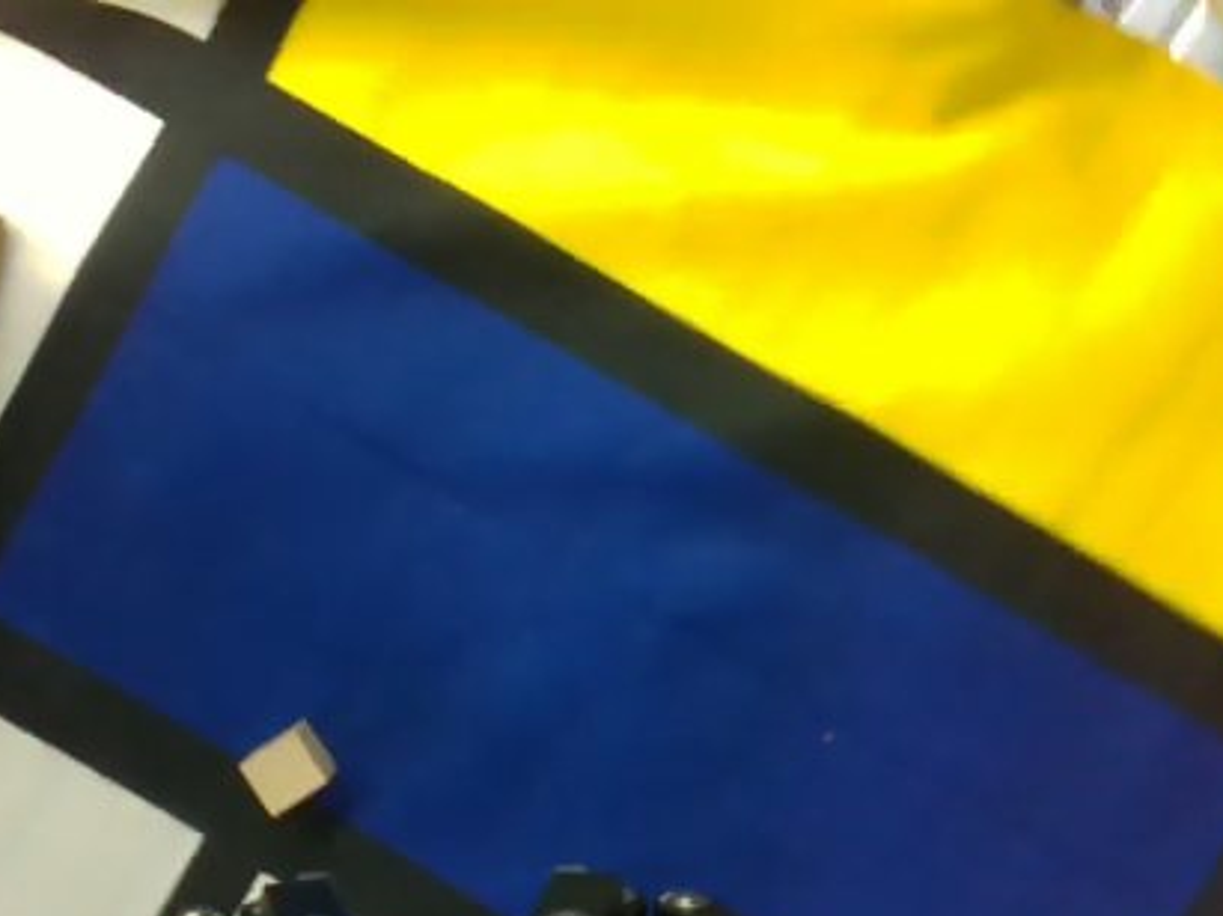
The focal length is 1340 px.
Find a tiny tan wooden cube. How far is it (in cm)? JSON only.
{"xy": [287, 768], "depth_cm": 39.7}
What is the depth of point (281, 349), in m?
0.41
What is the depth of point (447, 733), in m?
0.41
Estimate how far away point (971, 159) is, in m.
0.40
